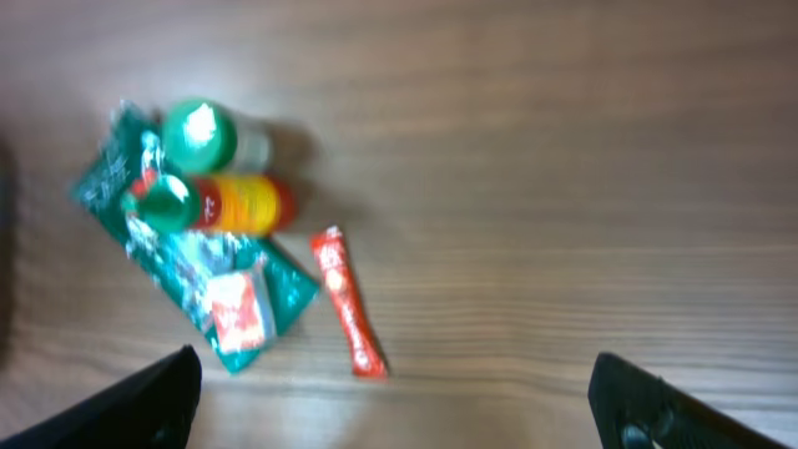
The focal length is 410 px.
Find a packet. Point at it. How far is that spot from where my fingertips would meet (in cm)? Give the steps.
Where the fingertips would meet: at (394, 372), depth ≈ 9.5 cm
Packet: at (369, 367), depth ≈ 40.4 cm
Ahead = object depth − fingertip depth = 40.4 − 9.5 = 30.9 cm
Right of the fingertips ≈ -2.5 cm
Down from the fingertips ≈ 10.9 cm
Distance = √(ahead² + right² + down²) = √(30.9² + (-2.5)² + 10.9²) = 32.9 cm
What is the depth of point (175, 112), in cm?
35.5
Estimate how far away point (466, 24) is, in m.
0.383
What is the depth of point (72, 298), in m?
0.489
